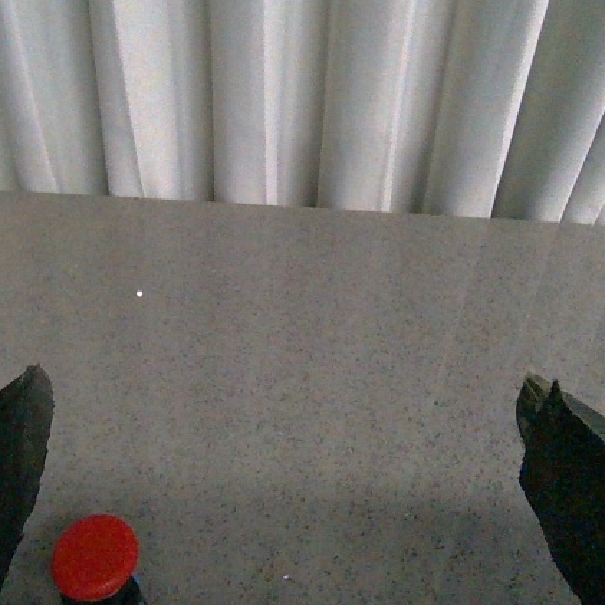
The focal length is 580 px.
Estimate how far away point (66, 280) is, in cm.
57.1
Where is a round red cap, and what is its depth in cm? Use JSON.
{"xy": [95, 556], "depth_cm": 25.0}
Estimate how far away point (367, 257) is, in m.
0.612
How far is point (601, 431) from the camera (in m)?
0.082
